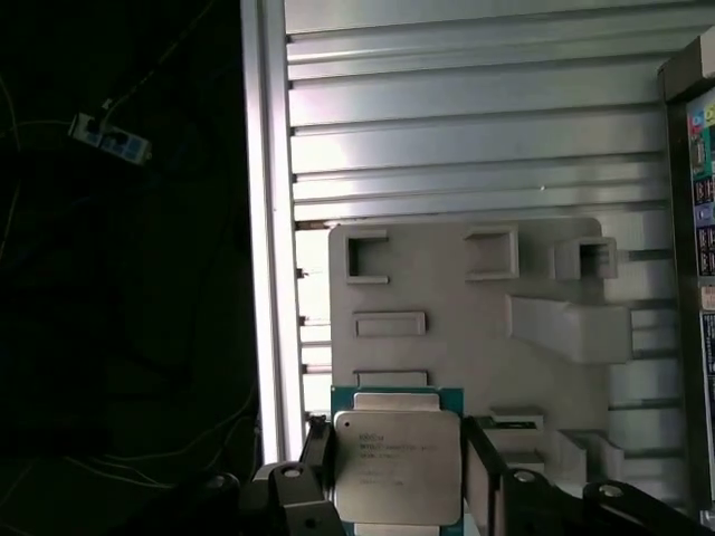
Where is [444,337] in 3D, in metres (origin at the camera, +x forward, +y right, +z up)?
(0.355, 0.071, -0.049)

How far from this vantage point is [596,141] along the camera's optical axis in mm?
354

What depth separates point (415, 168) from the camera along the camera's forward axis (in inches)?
14.36

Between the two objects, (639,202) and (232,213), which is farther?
(232,213)

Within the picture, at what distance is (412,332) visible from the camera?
34.5 centimetres

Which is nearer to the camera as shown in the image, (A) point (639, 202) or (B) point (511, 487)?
(B) point (511, 487)

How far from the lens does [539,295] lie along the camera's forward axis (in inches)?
13.85

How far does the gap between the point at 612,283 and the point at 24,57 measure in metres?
1.584

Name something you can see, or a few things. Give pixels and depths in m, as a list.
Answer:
- cpu (397,467): 0.144 m
- grey fixture plate (469,303): 0.354 m

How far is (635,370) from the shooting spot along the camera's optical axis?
350 mm

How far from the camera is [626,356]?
0.212m

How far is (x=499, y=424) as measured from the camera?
332mm

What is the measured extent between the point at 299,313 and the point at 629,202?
0.924 feet

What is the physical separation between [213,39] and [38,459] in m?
1.287

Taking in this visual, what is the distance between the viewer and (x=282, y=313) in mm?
373

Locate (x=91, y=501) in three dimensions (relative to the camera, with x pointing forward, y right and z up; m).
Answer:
(1.242, -0.750, -0.640)

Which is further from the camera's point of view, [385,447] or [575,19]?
[575,19]
